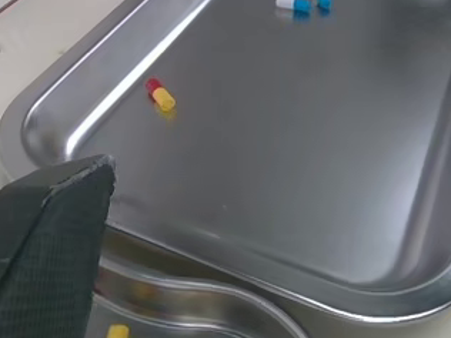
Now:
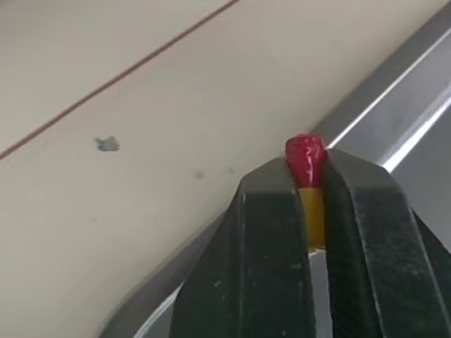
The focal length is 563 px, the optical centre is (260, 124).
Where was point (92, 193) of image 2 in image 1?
out of view
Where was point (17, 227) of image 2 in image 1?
out of view
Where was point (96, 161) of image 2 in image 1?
out of view
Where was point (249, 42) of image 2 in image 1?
out of view
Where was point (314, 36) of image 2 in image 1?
out of view
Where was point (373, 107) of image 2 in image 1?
out of view
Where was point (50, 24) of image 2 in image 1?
out of view
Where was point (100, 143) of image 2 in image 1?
out of view
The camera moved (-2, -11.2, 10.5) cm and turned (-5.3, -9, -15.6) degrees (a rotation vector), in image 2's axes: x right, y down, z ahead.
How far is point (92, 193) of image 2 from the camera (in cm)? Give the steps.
In image 1: out of view, so can't triangulate
Depth by eye ≈ 20.6 cm
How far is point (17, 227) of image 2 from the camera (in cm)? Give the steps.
In image 1: out of view, so can't triangulate
Depth by eye ≈ 19.5 cm
